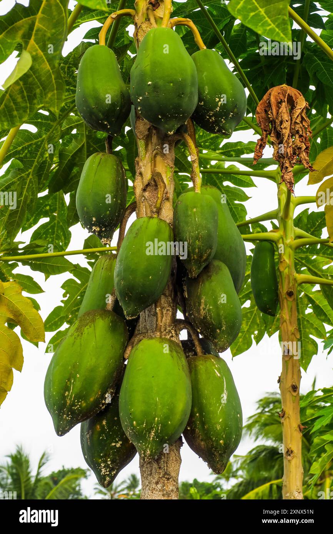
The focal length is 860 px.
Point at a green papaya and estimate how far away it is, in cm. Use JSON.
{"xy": [84, 368], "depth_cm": 131.8}
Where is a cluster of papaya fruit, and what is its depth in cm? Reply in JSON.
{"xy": [144, 274], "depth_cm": 130.9}
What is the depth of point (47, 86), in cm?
138.2
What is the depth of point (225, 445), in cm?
131.1
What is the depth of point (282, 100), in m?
1.592
